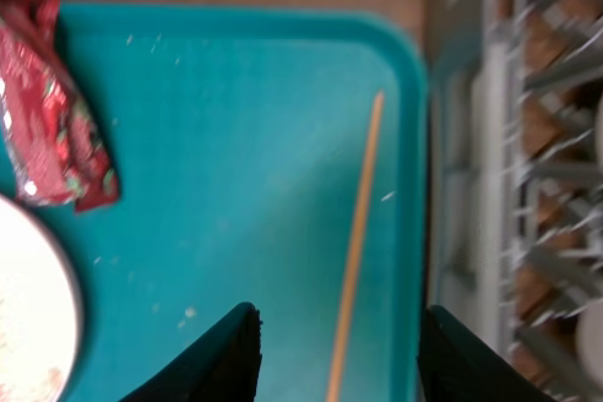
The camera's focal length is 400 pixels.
How far is the red wrapper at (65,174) from where the fingertips are?
209 millimetres
